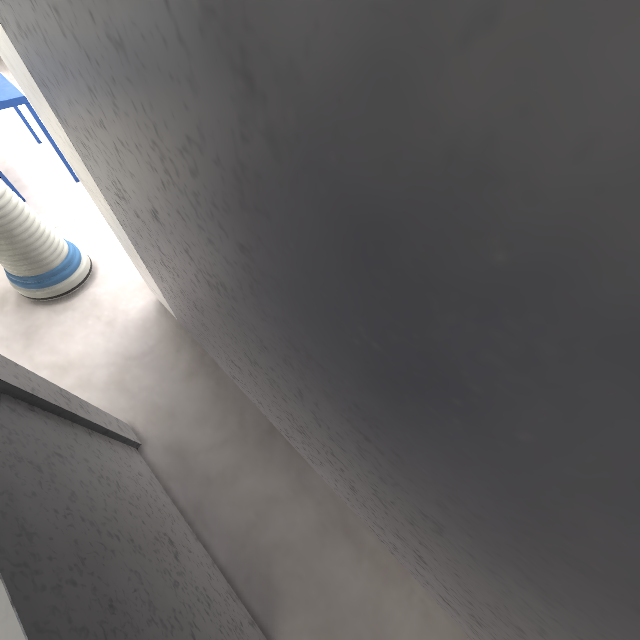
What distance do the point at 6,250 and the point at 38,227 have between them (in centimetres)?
26.4

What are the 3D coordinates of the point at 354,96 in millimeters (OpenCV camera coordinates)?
(32, -210, 286)

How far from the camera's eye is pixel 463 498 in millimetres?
639

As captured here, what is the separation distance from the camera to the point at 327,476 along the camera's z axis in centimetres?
178.8

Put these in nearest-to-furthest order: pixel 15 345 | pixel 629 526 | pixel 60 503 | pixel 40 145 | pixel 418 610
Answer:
1. pixel 629 526
2. pixel 60 503
3. pixel 418 610
4. pixel 15 345
5. pixel 40 145

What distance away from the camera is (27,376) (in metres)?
1.287

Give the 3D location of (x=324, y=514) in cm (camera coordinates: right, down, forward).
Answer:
(2.9, 123.9, 193.8)

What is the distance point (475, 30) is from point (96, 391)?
2.793 meters

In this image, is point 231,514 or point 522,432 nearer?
point 522,432

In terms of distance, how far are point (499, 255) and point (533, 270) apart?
3.0 centimetres

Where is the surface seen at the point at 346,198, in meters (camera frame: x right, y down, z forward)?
(0.032, -0.148, 0.370)

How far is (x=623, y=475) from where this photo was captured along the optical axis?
32.3cm

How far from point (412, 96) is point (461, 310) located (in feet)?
0.707

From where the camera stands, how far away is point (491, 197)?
253 mm

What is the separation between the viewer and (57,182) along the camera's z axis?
3483mm

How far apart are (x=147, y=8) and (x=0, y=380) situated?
1.285 meters

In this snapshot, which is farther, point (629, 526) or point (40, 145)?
point (40, 145)

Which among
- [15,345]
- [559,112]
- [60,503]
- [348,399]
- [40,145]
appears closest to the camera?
[559,112]

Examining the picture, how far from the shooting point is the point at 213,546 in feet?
5.943

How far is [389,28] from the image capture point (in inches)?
9.19

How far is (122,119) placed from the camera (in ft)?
2.423

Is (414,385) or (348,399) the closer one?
(414,385)

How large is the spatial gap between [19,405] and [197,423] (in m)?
1.136
